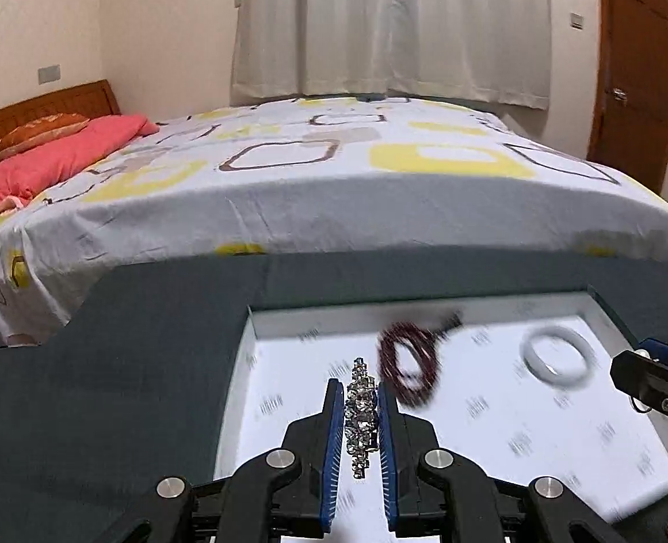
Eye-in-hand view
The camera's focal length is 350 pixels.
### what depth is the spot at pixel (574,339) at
about 26 centimetres

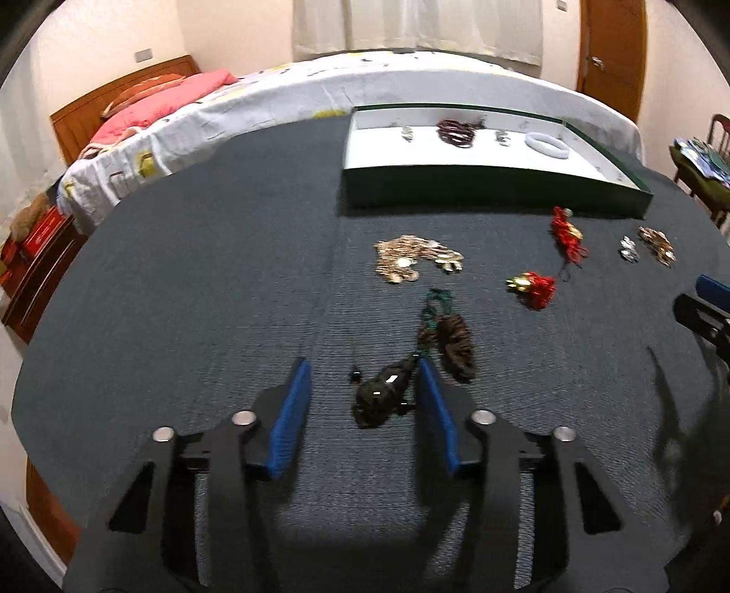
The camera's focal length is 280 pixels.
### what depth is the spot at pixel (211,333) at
about 15 centimetres

